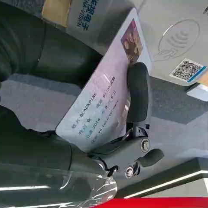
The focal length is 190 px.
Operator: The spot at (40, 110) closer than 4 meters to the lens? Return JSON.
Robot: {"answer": true}
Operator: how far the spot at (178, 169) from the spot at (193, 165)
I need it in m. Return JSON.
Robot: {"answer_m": 0.34}
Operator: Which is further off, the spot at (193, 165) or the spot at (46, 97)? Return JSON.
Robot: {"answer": "spot at (193, 165)"}
